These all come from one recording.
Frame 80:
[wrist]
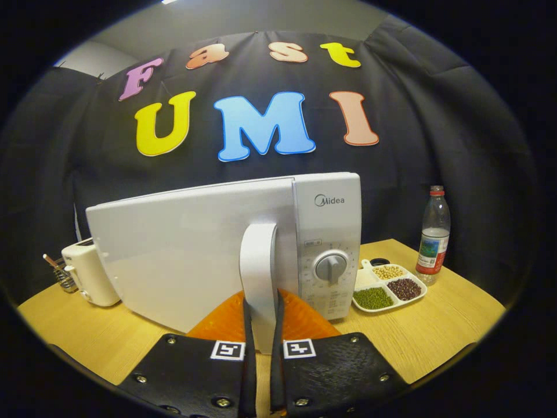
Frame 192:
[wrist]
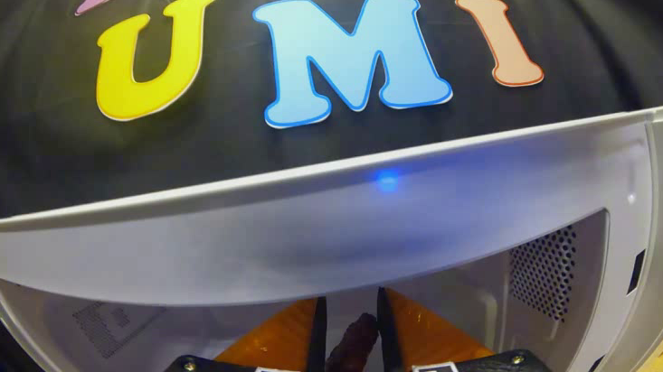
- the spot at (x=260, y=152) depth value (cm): 45
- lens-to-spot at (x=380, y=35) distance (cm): 48
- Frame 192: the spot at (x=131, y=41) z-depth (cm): 45
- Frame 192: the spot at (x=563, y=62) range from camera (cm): 49
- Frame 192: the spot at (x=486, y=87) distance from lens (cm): 48
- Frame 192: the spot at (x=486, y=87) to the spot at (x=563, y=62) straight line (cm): 28
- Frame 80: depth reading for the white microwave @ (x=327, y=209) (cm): 18
